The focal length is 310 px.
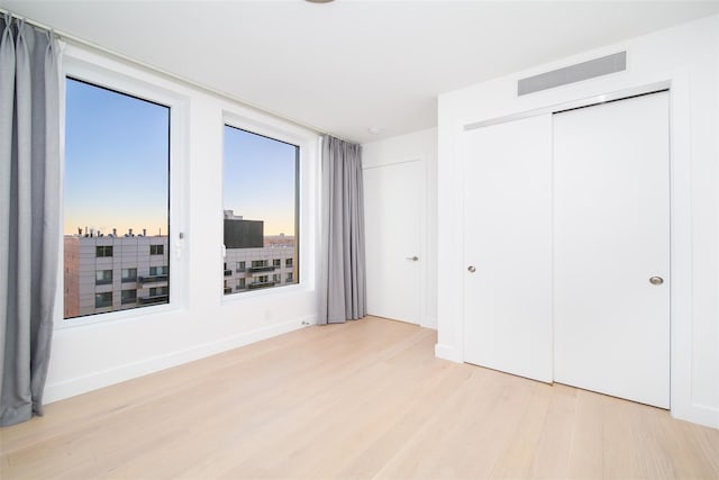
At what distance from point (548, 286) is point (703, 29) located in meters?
1.85

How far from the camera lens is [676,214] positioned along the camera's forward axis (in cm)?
198

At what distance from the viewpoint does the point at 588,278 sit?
2334 mm

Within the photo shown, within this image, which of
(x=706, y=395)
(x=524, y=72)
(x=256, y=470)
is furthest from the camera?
(x=524, y=72)

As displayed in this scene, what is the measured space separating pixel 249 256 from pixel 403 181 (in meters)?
2.19

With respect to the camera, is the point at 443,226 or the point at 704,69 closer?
the point at 704,69

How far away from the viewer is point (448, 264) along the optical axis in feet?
9.62

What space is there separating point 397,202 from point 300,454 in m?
3.22

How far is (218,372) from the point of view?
2623 millimetres

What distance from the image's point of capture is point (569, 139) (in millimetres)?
2420

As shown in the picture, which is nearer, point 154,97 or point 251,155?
point 154,97

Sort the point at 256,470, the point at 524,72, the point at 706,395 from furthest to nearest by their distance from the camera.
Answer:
the point at 524,72 → the point at 706,395 → the point at 256,470

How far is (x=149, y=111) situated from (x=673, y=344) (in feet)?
14.2

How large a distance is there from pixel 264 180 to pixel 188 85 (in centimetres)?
123

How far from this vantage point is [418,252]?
4.09 meters

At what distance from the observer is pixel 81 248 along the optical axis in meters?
2.40

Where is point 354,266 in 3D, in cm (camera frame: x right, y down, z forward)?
(-7, 37, 431)

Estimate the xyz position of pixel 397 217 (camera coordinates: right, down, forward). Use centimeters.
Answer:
(52, -31, 430)

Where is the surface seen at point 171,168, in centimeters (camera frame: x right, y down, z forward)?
(-172, -66, 287)

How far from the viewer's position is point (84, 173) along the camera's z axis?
2424mm

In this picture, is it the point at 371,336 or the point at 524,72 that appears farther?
the point at 371,336

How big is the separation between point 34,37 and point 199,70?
95 centimetres

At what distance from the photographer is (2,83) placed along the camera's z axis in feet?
6.06
